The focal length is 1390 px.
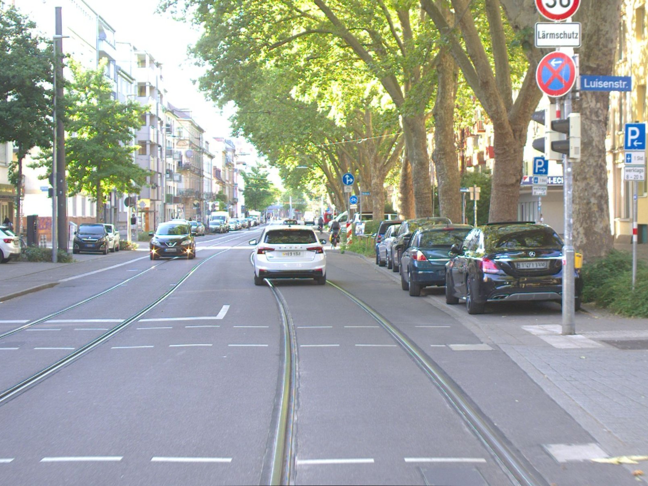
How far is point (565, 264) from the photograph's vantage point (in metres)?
21.6

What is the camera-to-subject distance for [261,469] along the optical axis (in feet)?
28.4

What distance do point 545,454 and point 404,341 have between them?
875 centimetres

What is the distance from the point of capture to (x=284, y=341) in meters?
17.7

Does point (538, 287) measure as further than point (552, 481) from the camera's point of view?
Yes

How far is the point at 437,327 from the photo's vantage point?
787 inches

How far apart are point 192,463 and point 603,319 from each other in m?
13.0

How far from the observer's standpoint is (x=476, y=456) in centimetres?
911

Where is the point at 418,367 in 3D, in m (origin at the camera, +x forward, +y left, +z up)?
(14.75, -1.00, -1.32)

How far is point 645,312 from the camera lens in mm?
20989

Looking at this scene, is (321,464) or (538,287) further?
(538,287)

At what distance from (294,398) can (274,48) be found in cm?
4997

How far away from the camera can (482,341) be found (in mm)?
17724

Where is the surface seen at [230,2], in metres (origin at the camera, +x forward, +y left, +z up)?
(63.33, 4.28, 10.91)

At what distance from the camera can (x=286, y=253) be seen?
3210cm

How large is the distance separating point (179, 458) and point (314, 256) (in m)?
23.0

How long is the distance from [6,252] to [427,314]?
102 feet

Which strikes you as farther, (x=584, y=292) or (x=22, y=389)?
(x=584, y=292)

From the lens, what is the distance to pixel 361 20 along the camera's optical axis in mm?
60152

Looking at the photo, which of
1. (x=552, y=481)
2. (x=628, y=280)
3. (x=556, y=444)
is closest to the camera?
(x=552, y=481)

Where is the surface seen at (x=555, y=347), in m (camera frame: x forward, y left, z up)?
(17.04, -2.84, -1.27)

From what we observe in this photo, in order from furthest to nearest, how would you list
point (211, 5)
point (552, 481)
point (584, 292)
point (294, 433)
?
point (211, 5)
point (584, 292)
point (294, 433)
point (552, 481)

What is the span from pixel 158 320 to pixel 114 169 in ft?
180
